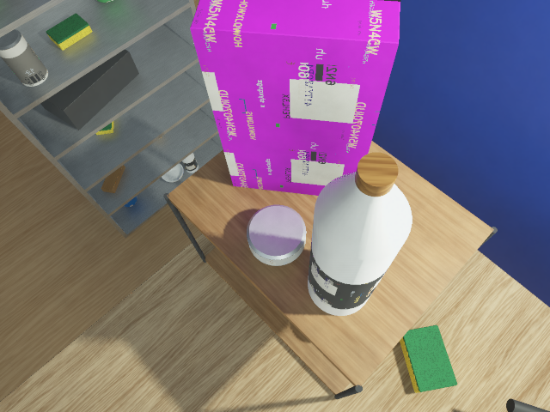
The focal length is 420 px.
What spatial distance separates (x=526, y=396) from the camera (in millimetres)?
799

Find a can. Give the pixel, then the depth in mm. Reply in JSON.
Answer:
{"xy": [276, 235], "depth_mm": 588}

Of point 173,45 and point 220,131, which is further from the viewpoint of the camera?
point 173,45

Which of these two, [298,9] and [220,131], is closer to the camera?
[298,9]

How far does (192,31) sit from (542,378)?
0.882 meters

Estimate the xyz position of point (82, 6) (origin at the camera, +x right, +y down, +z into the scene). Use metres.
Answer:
(-0.521, -0.542, 1.135)

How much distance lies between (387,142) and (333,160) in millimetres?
820

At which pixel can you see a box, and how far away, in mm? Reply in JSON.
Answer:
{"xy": [295, 85], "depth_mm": 440}

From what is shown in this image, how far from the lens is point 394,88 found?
113.2 centimetres

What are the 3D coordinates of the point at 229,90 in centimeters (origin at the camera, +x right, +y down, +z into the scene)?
(-5.0, -12.8, 46.3)

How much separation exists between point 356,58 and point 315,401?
2.178 ft

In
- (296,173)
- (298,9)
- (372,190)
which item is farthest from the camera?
(296,173)

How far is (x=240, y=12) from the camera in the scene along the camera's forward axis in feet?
1.307

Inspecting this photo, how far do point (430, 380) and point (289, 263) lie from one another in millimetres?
406

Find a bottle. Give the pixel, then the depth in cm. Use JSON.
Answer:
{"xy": [357, 234], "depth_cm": 34.7}

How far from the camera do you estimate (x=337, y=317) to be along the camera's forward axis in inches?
22.40

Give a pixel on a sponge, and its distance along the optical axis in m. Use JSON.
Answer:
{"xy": [427, 360], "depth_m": 0.797}

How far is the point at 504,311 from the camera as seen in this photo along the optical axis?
870mm

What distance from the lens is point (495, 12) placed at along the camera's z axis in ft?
2.571

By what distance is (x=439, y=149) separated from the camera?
1.152 meters

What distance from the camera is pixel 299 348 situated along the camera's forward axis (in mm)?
838
